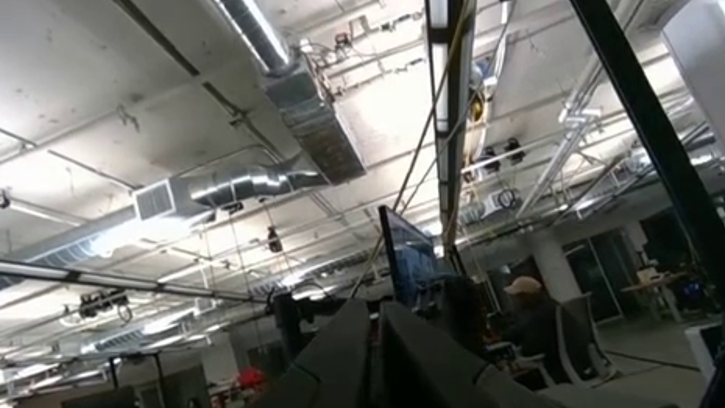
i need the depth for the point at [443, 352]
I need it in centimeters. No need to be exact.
The depth is 8 cm.
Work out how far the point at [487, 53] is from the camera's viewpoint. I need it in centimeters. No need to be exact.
I'd say 351 cm.
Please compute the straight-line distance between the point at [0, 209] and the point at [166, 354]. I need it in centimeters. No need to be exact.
199 cm or so.
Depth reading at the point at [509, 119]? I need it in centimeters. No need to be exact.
442 cm.
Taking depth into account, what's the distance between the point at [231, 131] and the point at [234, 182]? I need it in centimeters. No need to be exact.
It's about 35 cm.
